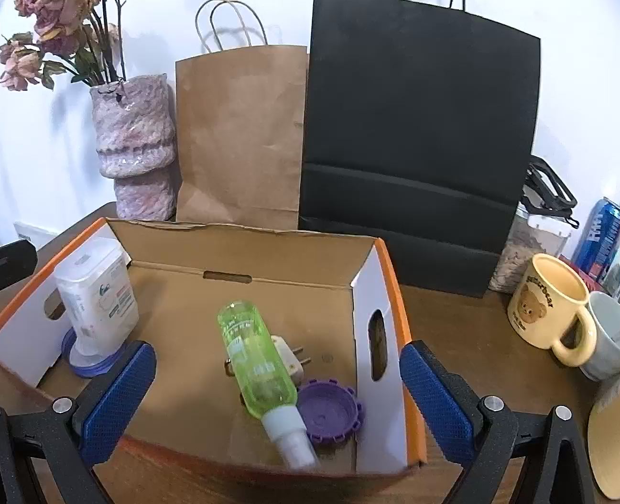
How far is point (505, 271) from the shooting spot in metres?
0.319

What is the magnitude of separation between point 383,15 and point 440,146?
145mm

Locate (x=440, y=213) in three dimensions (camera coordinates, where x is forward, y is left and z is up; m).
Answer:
(0.296, -0.143, 0.041)

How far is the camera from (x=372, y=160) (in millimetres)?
288

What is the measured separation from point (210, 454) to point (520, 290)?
0.354 meters

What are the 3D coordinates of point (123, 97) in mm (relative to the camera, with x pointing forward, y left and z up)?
(290, 239, 208)

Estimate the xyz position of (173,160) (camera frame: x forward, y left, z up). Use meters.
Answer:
(0.401, 0.207, 0.142)

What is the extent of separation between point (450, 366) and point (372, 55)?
0.305m

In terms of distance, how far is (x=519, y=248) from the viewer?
11.91 inches

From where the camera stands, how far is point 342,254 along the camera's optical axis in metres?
0.301

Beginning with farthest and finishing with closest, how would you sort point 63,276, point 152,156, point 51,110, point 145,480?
1. point 51,110
2. point 152,156
3. point 63,276
4. point 145,480

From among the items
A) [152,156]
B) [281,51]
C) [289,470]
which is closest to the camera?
[289,470]

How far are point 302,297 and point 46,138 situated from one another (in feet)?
2.482

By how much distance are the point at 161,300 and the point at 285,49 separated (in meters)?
0.322

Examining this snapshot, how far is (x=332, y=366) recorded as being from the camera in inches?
9.34

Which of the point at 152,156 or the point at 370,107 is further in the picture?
the point at 152,156

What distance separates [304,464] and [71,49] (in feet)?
1.558

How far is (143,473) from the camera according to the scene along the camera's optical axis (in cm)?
13.4

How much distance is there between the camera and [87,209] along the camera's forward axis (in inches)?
22.20

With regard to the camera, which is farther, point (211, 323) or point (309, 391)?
point (211, 323)

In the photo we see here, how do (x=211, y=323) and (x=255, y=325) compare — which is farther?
(x=211, y=323)

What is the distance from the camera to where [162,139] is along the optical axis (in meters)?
0.362

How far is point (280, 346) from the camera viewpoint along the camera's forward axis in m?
0.209
